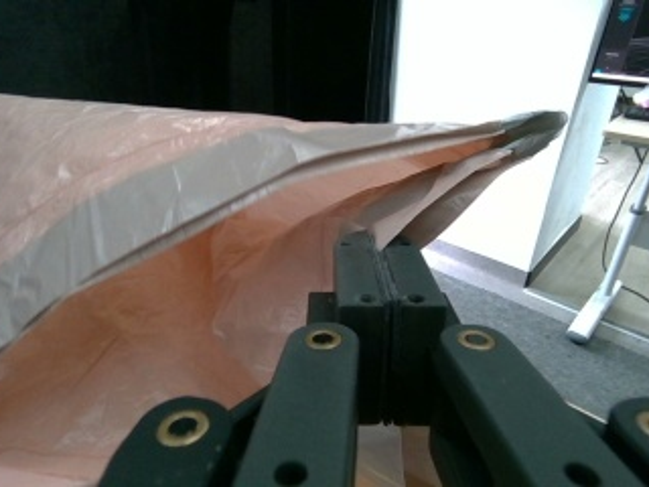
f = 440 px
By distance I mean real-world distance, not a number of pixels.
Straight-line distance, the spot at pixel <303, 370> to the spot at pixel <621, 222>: 2.82 meters.
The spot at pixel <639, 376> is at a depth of 1.37 meters.
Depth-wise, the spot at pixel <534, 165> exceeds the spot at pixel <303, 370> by 1.55 meters.
